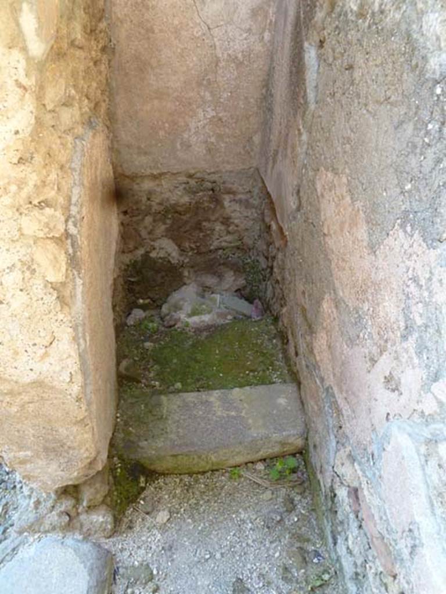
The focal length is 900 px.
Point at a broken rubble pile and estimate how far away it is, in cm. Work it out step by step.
Pixel: (205, 308)
Endpoints: (161, 308), (261, 308)
Apparent size = 261 - 161 = 100 px
Real size ≈ 41.7 cm
Distance = focal length × real size / apparent size = 900 × 41.7 / 100 = 375.3 cm
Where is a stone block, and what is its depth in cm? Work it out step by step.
Pixel: (212, 428)
Endpoints: (116, 437), (303, 419)
Apparent size = √((303 - 116)² + (437 - 419)²) = 188 px
Real size ≈ 64.4 cm
Distance = focal length × real size / apparent size = 900 × 64.4 / 188 = 308.3 cm
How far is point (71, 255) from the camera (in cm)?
245.2
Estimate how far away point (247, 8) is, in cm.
315.0
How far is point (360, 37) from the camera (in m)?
2.39
